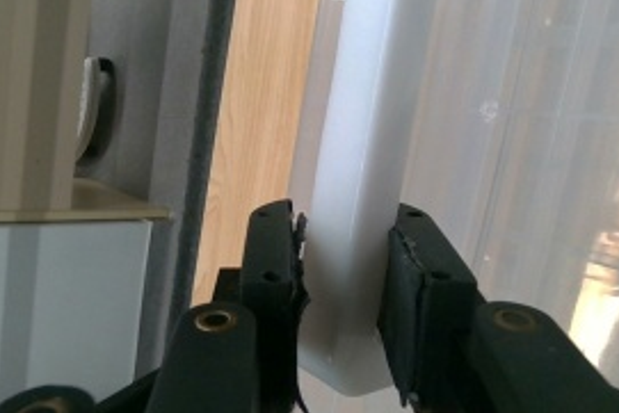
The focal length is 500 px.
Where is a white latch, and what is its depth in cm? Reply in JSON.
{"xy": [346, 249], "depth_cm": 9.5}
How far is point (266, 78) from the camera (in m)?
0.462
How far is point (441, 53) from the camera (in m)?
0.340
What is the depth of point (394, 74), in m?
0.090
